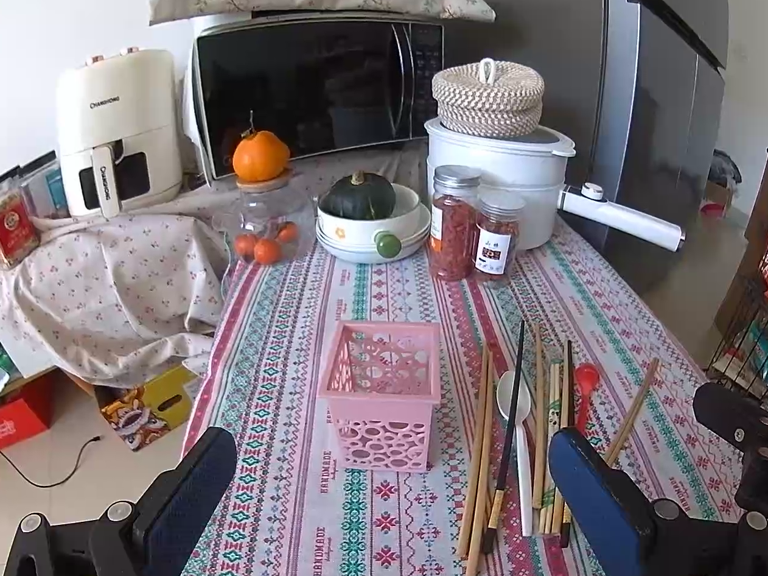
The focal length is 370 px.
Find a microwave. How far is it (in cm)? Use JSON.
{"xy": [315, 89], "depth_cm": 52.3}
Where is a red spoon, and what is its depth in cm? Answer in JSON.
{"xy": [585, 381], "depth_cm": 35.2}
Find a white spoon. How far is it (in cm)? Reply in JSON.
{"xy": [519, 430], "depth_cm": 30.3}
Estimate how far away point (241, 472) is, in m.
0.283
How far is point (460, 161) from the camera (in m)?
0.479
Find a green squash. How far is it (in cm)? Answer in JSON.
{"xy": [358, 198], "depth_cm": 49.3}
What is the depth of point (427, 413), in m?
0.237
